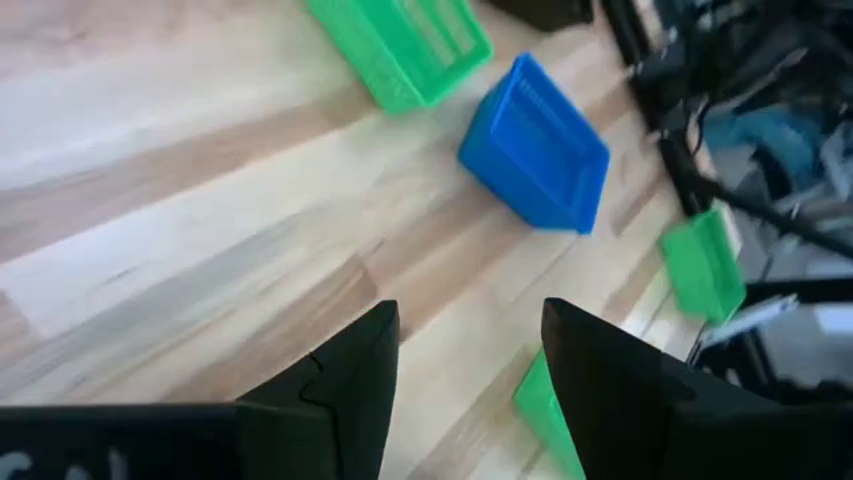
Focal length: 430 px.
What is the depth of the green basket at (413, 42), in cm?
38.5
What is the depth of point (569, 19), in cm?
49.8
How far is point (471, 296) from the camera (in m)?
0.41
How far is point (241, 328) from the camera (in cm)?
28.1
